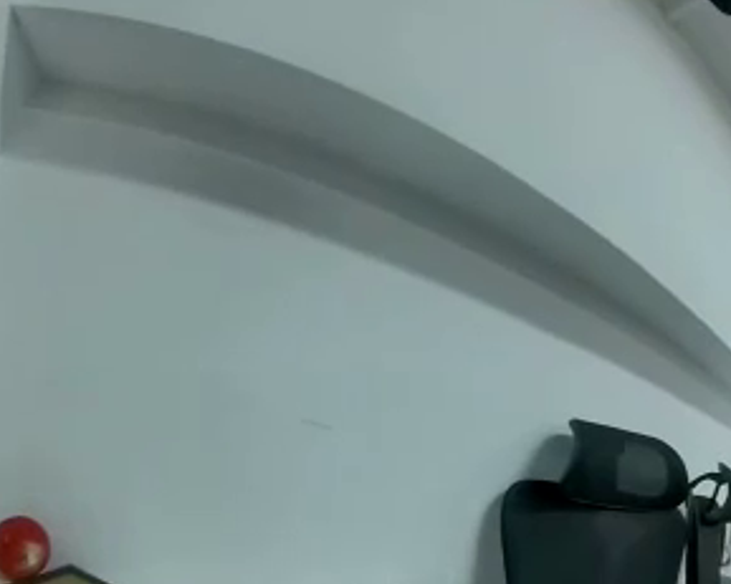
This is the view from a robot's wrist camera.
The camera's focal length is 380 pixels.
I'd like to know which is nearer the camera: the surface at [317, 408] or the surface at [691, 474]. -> surface at [317, 408]
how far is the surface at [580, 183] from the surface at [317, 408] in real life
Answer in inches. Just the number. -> 25.3
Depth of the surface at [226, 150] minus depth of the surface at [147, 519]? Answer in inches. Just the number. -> 7.6
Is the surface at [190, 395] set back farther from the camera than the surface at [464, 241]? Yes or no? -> no
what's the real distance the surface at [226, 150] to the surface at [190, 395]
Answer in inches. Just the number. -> 15.4
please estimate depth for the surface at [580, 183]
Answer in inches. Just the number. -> 27.7
